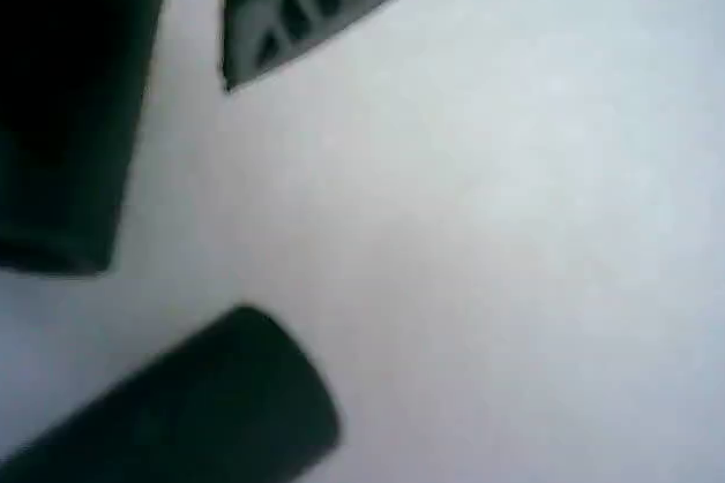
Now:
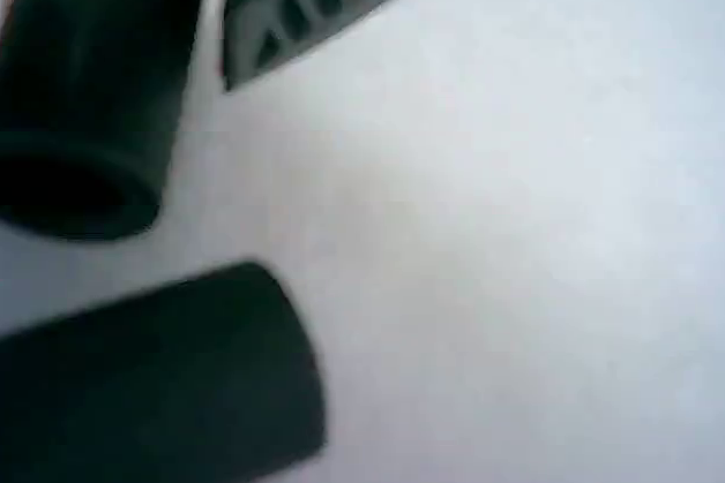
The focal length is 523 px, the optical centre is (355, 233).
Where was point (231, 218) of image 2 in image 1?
[283, 269]
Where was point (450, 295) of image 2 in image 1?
[492, 317]
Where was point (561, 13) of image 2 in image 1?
[530, 42]
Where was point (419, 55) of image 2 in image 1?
[417, 100]
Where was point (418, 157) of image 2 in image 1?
[434, 187]
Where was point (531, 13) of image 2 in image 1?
[504, 47]
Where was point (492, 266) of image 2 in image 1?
[526, 282]
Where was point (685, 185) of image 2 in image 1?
[697, 171]
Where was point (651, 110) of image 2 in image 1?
[639, 107]
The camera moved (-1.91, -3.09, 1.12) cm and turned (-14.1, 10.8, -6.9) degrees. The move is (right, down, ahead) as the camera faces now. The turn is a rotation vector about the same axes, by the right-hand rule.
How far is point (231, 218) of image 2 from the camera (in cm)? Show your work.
In image 1: (283, 269)
Lens distortion: small
Corrected for the turn = (283, 269) rotated by (14.1, -10.8, 6.9) degrees = (180, 122)
Disparity in y = 122 − 218 = -96 px
Pixels from centre = 122 − 233 = -111 px
Depth = (focal length × move down − pixels from centre × move ahead) / disparity = (523 × (-3.09) − (-111) × 1.12) / (-96) = (-1616.07 − (-124.32)) / (-96) = -1491.75 / (-96) = 15.5 cm
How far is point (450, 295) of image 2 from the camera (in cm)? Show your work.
In image 1: (492, 317)
Lens distortion: small
Corrected for the turn = (492, 317) rotated by (14.1, -10.8, 6.9) degrees = (386, 196)
Disparity in y = 196 − 295 = -99 px
Pixels from centre = 196 − 233 = -37 px
Depth = (focal length × move down − pixels from centre × move ahead) / disparity = (523 × (-3.09) − (-37) × 1.12) / (-99) = (-1616.07 − (-41.44)) / (-99) = -1574.63 / (-99) = 15.9 cm
